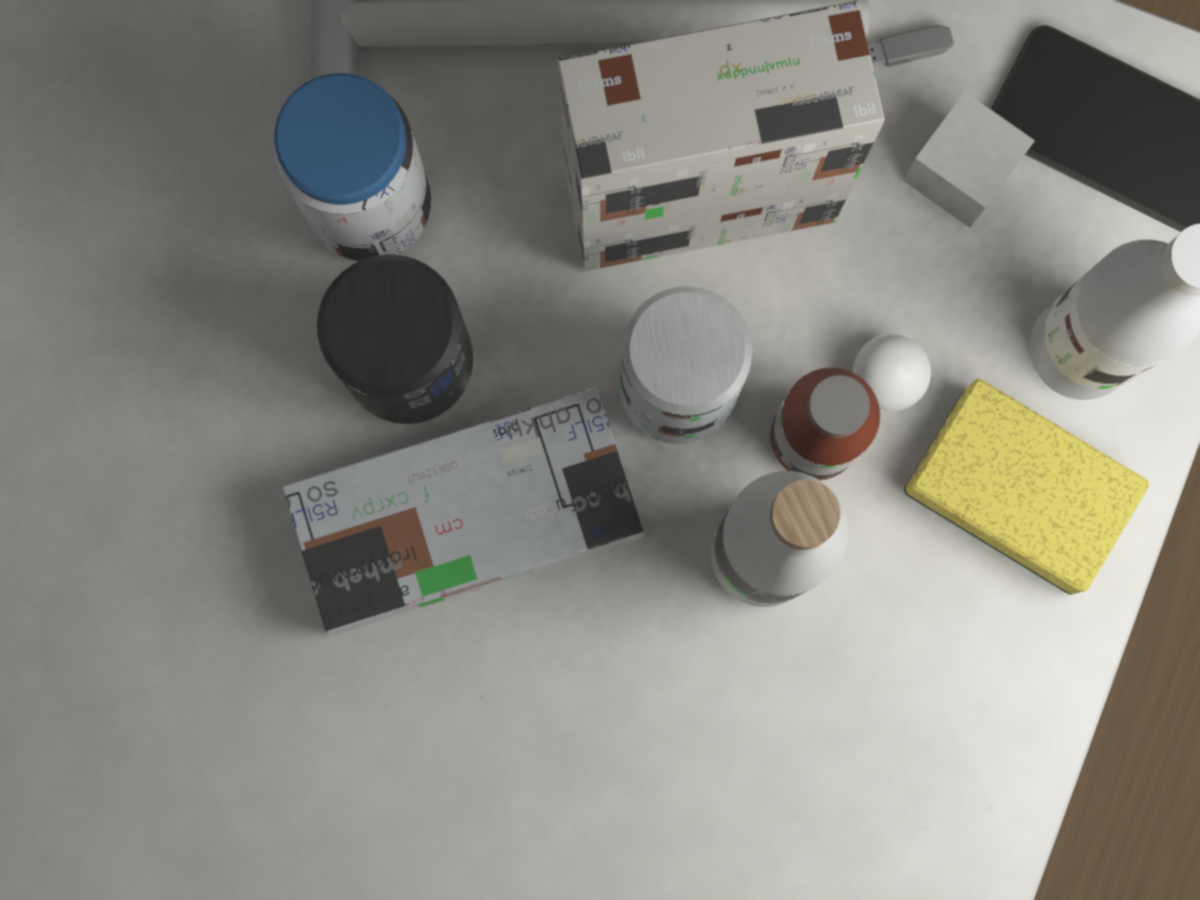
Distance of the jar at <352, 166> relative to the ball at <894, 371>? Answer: approximately 31.2 centimetres
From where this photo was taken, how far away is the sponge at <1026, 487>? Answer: approximately 108.7 centimetres
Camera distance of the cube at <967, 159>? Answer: approximately 109.6 centimetres
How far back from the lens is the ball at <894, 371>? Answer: approximately 108.5 centimetres
